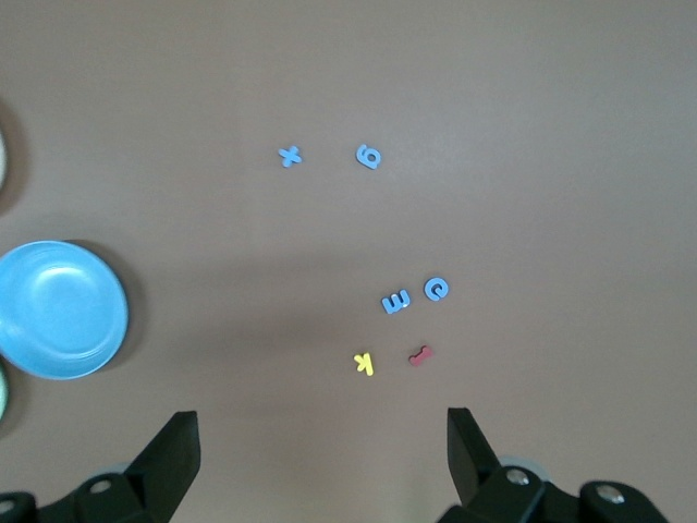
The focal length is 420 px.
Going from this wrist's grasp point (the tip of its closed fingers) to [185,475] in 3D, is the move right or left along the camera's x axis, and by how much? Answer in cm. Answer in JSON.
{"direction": "left", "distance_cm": 4.2}

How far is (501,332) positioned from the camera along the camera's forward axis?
0.605m

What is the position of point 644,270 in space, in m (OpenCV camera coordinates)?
(0.413, 0.011, 0.588)

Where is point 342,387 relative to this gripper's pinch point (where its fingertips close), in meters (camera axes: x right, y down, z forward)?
(-0.002, 0.123, 0.457)

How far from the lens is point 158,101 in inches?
22.11

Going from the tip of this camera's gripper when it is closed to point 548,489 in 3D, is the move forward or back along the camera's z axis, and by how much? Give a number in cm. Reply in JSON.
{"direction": "back", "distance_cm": 6.1}

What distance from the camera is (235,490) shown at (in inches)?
25.53

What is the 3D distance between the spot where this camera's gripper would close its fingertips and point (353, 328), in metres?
0.444

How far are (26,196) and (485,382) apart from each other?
0.704 metres

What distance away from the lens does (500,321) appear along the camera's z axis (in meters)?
0.602

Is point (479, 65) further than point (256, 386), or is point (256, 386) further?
point (256, 386)

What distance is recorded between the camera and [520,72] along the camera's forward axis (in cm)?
55.0

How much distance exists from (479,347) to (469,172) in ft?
0.814

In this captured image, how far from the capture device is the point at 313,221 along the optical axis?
1.917 ft

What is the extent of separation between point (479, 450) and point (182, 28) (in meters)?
0.616

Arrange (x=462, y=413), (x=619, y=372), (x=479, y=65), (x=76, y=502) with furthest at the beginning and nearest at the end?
(x=619, y=372)
(x=479, y=65)
(x=462, y=413)
(x=76, y=502)

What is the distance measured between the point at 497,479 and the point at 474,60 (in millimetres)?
562

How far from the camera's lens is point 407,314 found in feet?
1.977

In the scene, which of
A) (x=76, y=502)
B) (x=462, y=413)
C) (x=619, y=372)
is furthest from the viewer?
(x=619, y=372)

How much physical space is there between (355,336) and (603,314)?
0.357 m

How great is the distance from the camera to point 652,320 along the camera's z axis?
0.599 metres

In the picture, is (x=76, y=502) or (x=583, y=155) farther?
(x=583, y=155)

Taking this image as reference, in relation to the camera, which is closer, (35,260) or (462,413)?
(462,413)

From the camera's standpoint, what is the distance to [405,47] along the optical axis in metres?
0.548

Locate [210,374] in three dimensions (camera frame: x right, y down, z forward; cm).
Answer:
(-20.7, 16.4, 62.0)

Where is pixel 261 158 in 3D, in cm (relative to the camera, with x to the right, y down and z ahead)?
(-12.1, -14.2, 57.2)

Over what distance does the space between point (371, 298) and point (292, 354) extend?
143 millimetres
